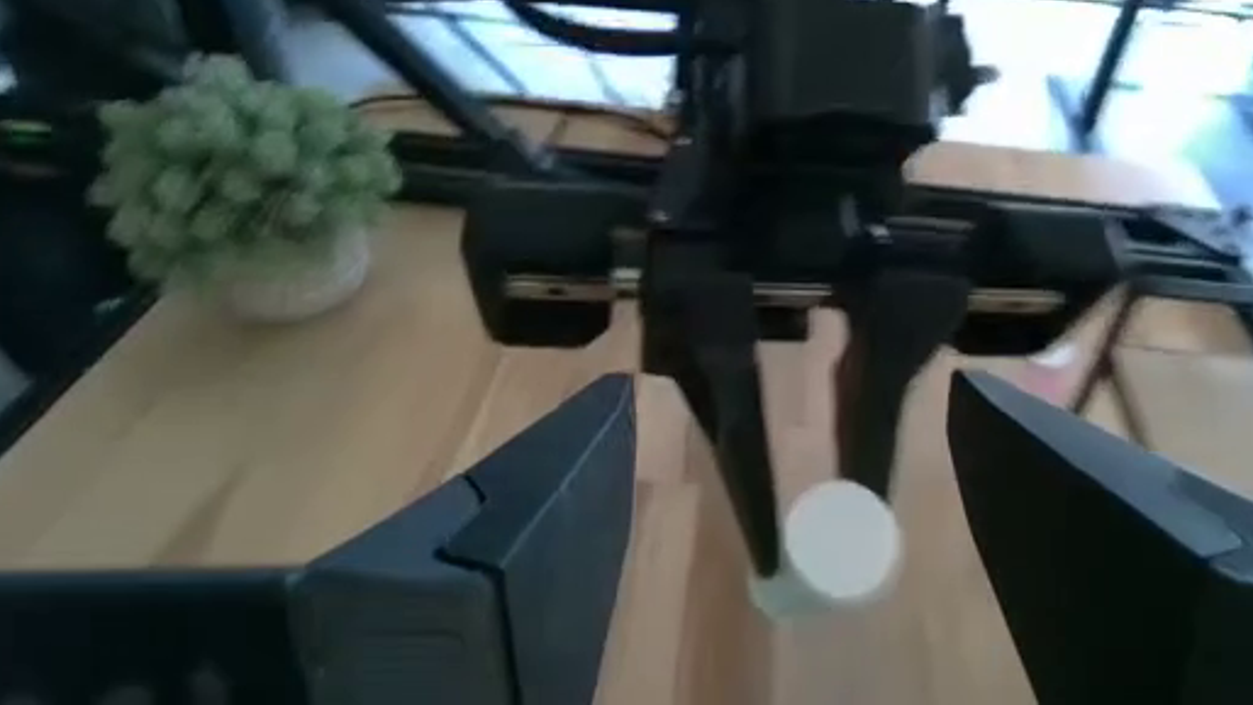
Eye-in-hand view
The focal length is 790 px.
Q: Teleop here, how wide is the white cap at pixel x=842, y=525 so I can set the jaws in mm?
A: roughly 27 millimetres
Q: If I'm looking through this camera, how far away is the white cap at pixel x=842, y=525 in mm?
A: roughly 176 millimetres
